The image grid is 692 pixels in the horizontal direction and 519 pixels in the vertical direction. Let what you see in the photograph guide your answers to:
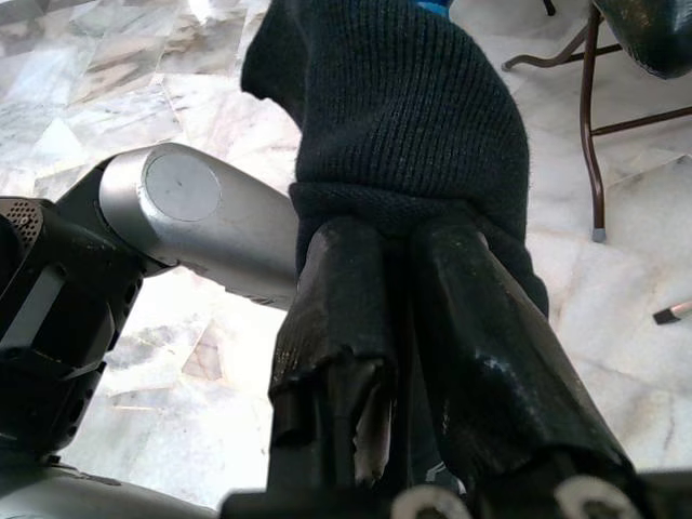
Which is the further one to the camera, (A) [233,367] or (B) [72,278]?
(A) [233,367]

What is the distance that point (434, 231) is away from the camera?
0.075m

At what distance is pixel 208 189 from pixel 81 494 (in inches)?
7.86

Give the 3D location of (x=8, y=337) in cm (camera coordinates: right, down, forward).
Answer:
(-17.4, 4.2, 22.1)

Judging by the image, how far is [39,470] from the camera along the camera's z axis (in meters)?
0.238

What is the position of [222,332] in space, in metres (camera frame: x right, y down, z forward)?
(-0.296, 0.182, 1.027)

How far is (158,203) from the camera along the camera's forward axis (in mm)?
296

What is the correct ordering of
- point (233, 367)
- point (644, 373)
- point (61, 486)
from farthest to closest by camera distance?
point (233, 367) > point (644, 373) > point (61, 486)

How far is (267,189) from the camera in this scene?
35.3 cm

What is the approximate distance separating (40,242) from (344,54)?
23.0 cm

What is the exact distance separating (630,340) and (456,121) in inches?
36.18

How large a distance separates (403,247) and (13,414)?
25.5 centimetres

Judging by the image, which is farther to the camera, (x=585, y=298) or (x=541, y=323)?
(x=585, y=298)

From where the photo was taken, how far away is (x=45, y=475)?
0.775 feet

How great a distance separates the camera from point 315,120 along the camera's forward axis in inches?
3.78

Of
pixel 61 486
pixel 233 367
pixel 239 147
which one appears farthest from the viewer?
pixel 239 147

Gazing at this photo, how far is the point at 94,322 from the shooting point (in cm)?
26.6

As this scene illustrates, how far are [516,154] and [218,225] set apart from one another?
25.4 centimetres

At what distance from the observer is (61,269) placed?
24.8 cm

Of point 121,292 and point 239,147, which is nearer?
point 121,292

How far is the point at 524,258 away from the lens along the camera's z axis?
0.104 metres

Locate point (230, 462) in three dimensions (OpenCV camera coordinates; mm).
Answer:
(-236, 417, 875)

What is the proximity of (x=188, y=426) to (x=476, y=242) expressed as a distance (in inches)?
39.34
